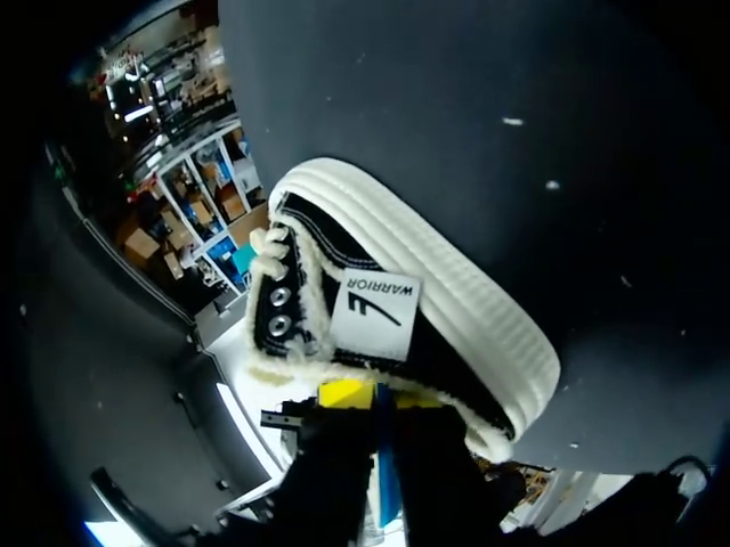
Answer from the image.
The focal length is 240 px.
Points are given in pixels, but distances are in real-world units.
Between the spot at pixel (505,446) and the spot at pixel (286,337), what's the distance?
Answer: Around 4.3 inches
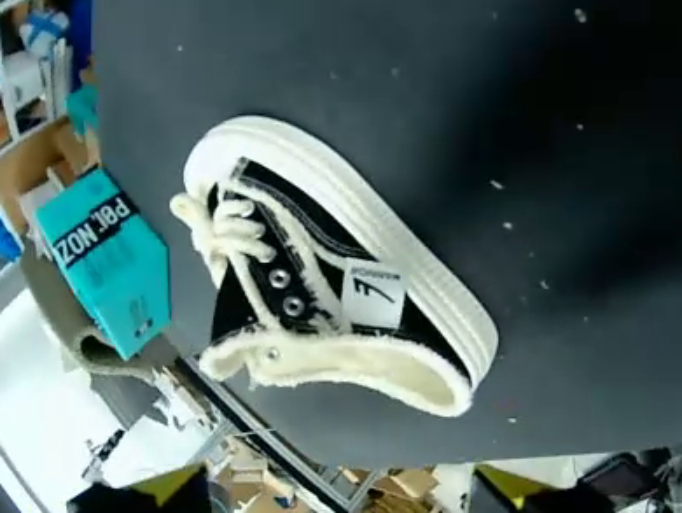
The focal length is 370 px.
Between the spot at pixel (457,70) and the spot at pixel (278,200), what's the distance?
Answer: Around 4.8 inches
